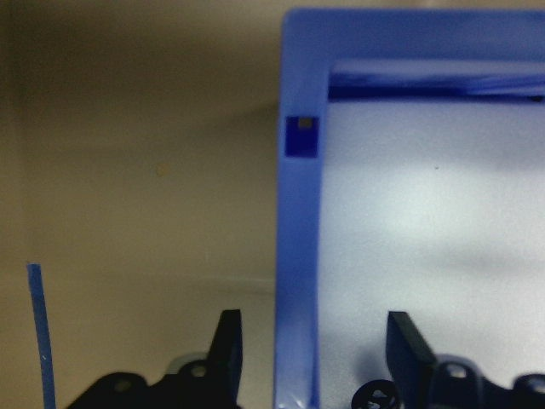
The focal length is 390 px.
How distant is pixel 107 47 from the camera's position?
0.23 metres

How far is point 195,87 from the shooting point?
229 mm

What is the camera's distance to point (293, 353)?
0.358 feet

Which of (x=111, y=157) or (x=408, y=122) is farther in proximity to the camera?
(x=111, y=157)

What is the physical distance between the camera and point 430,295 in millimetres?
218

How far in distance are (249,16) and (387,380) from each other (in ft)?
0.73

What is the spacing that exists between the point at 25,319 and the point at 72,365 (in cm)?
4.5

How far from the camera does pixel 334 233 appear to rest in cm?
21.4

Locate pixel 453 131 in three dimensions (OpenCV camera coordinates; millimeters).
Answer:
(90, -37, 200)

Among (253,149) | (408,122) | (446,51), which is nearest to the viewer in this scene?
(446,51)

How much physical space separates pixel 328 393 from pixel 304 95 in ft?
0.66

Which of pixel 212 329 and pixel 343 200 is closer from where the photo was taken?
pixel 343 200

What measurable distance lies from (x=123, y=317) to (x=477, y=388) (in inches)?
8.81

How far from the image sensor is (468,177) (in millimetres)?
202

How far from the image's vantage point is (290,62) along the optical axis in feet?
0.30

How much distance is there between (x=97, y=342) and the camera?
268 mm

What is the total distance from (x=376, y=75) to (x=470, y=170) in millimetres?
114

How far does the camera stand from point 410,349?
119 millimetres

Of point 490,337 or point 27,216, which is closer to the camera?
point 490,337

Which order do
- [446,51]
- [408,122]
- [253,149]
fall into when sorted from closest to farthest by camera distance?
1. [446,51]
2. [408,122]
3. [253,149]

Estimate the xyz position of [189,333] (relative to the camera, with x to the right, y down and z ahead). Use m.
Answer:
(-0.057, 0.085, 0.259)

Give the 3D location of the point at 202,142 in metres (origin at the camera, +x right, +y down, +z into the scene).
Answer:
(-0.044, -0.037, 0.234)

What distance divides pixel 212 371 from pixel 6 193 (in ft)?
0.70
